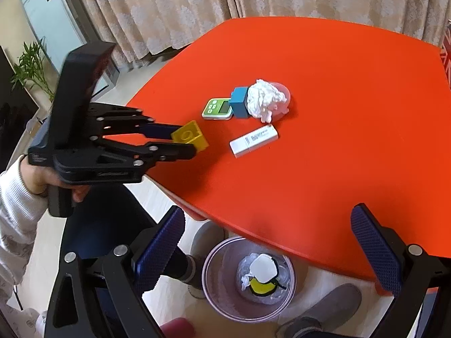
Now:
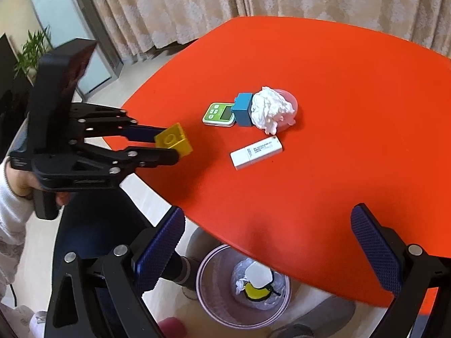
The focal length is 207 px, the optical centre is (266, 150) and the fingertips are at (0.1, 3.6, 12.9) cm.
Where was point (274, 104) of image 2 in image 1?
[267, 94]
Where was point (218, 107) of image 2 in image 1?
[216, 102]
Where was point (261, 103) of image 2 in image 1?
[256, 94]
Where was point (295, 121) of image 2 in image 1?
[288, 110]
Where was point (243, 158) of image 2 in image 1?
[242, 146]
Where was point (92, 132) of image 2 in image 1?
[110, 130]
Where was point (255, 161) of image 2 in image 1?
[253, 148]
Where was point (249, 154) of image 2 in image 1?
[247, 142]
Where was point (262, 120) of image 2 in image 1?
[258, 109]
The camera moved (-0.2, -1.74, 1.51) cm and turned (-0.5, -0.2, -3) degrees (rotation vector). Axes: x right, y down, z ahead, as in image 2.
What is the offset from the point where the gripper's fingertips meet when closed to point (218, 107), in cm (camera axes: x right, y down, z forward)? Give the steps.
Match in image 1: (216, 102)
Lens distortion: small
With the camera's turn undone = (216, 102) rotated by (0.5, 0.2, 3) degrees = (219, 98)
Parallax in y = 98 − 107 = -9 px, too small to triangulate
Depth by eye ≈ 28.6 cm
Right of the camera ≈ -6.9 cm
Down from the camera ≈ -6.2 cm
From the fingertips = (right, down, depth) − fingertips = (-6.9, -6.2, 28.6) − (0.1, 3.6, 12.9) = (-7.0, -9.8, 15.7) cm
If I closed now, would that point be between the fingertips? no
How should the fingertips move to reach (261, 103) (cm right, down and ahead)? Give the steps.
Match in image 1: (256, 94)
Lens distortion: too large to triangulate
Depth by eye ≈ 21.5 cm
Right of the camera = (x − centre x) × depth ÷ focal length = (261 − 266) × 21.5 ÷ 207 = -0.5 cm
Down from the camera = (y − centre y) × depth ÷ focal length = (103 − 150) × 21.5 ÷ 207 = -4.9 cm
From the fingertips = (right, down, depth) − fingertips = (-0.5, -4.9, 21.5) − (0.1, 3.6, 12.9) = (-0.6, -8.5, 8.6) cm
If I closed now, would that point be between the fingertips? no
